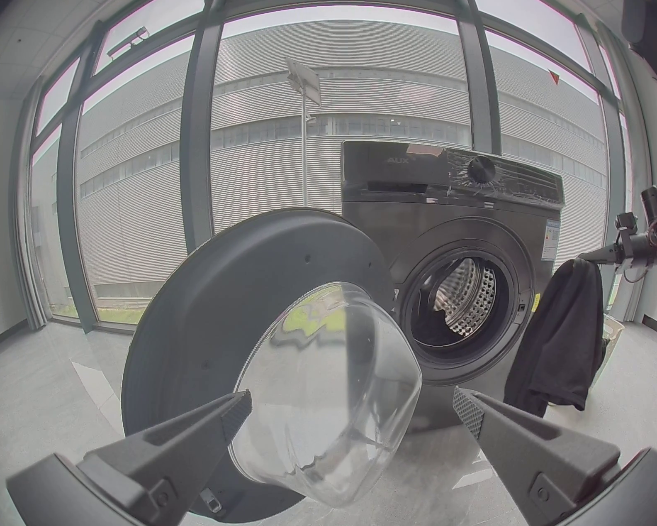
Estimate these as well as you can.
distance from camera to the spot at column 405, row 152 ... 39.0 cm
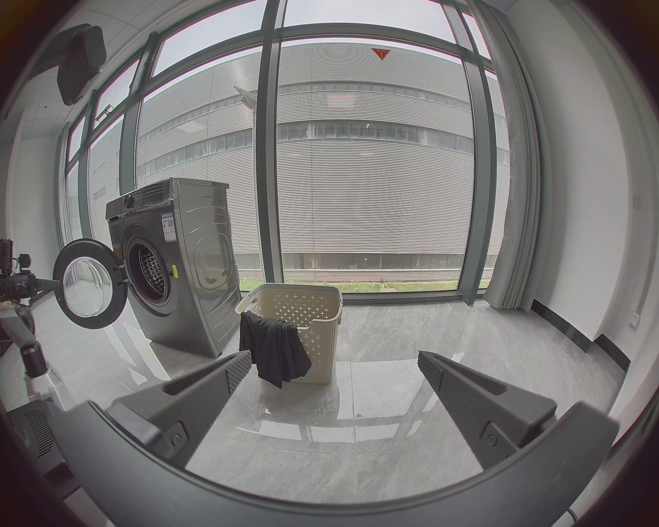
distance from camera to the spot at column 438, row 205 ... 109.1 cm
